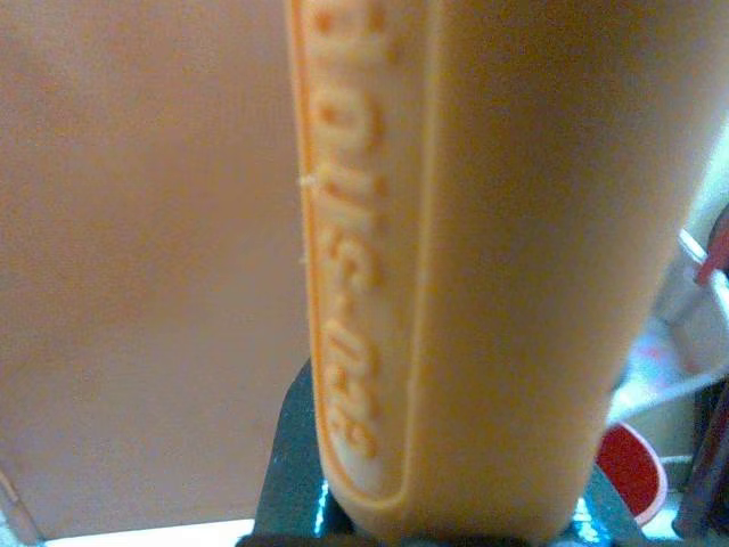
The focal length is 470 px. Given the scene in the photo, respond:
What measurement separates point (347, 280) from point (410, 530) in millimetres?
38

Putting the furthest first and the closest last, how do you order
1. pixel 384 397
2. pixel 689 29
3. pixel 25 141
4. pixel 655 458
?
pixel 655 458 > pixel 25 141 > pixel 384 397 > pixel 689 29

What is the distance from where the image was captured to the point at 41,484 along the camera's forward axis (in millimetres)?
859

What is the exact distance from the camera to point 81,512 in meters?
0.90

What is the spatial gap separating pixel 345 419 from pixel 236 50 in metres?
0.60

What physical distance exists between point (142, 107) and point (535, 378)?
65.6cm

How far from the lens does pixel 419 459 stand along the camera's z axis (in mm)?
63

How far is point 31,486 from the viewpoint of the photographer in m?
0.86

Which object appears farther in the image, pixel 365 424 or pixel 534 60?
pixel 365 424

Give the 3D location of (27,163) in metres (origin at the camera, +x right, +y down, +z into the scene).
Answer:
(-0.458, -0.149, 0.606)

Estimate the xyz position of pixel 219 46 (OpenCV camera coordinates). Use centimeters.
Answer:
(-18.7, -28.1, 56.0)

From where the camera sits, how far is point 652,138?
1.79 inches

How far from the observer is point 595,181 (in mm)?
47

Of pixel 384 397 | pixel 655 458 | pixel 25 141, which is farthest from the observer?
pixel 655 458

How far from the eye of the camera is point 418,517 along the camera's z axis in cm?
6.6

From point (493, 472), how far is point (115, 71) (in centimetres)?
66.5

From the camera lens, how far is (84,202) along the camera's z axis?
0.64 m

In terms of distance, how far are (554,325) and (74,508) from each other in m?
1.13

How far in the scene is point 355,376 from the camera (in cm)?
6.5

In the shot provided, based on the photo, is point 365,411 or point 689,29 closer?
point 689,29

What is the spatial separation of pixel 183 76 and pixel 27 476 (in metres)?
0.79

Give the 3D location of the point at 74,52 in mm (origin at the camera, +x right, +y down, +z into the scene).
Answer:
(-361, -270, 552)
